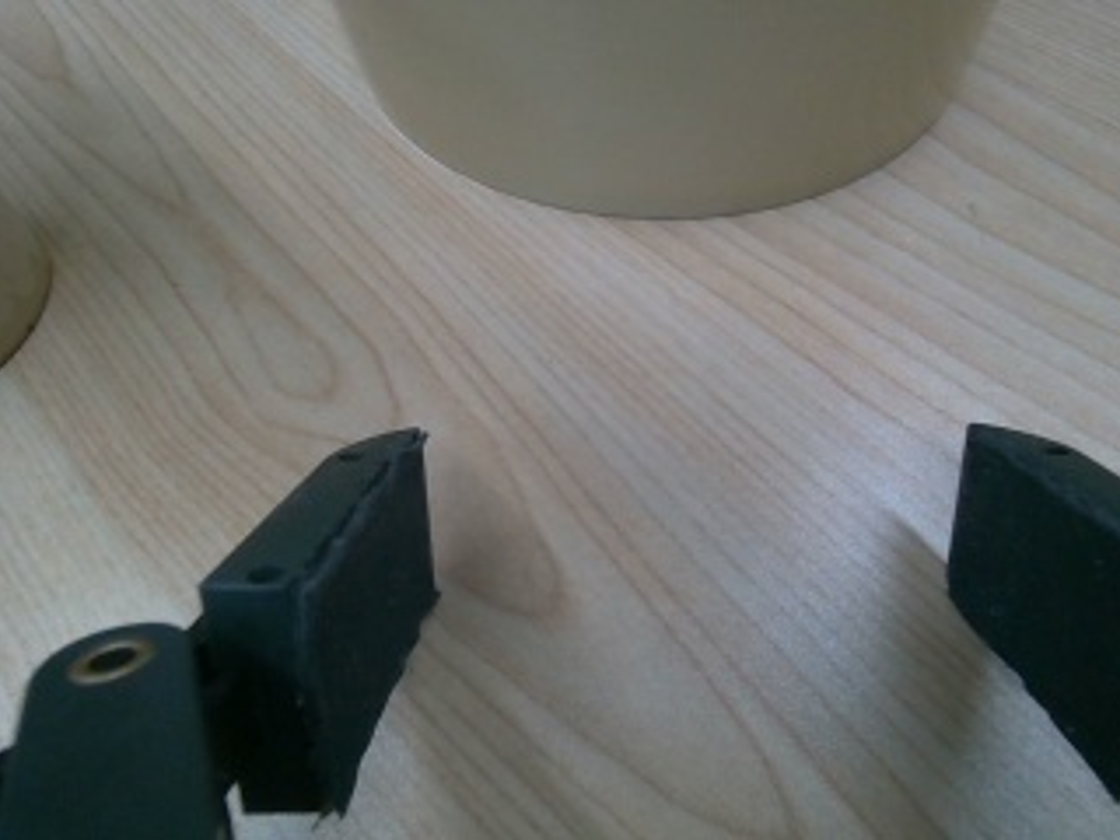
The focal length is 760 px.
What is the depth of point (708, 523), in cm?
10.8
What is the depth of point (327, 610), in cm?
6.1
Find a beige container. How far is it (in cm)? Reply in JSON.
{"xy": [614, 106], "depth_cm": 11.8}
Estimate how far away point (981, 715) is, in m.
0.095
